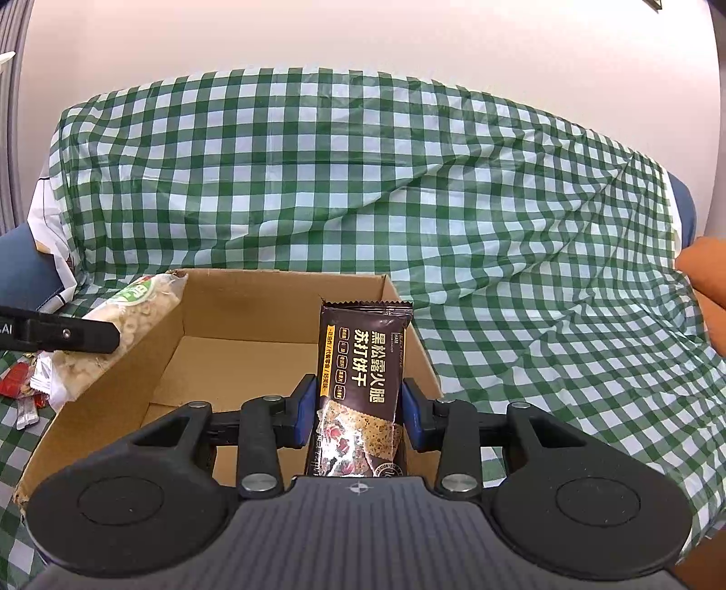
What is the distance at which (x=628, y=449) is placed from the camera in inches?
12.63

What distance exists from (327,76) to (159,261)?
1.653 feet

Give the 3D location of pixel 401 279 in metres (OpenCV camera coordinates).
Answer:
(0.074, -0.043, 0.596)

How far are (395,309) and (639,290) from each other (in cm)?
96.7

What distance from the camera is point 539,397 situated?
42.1 cm

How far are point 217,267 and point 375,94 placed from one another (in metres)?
0.463

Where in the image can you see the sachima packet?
(127, 327)

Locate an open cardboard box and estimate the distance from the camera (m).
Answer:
(254,291), 0.408 m

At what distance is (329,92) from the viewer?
0.572m

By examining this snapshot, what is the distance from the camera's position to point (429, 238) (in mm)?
640

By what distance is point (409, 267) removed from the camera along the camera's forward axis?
0.613m

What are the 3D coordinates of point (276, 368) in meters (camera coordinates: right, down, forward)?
(-0.102, 0.079, 0.404)

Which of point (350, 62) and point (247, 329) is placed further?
point (350, 62)

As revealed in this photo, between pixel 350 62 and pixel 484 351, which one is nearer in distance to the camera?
pixel 484 351

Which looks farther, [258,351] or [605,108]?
[605,108]

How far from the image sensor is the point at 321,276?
1.334ft

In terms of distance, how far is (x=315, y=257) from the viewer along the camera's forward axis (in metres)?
0.627

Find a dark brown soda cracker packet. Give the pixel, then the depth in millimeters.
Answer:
[363, 368], 123 millimeters

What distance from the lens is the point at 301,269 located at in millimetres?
622

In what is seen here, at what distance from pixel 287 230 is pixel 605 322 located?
0.709 m
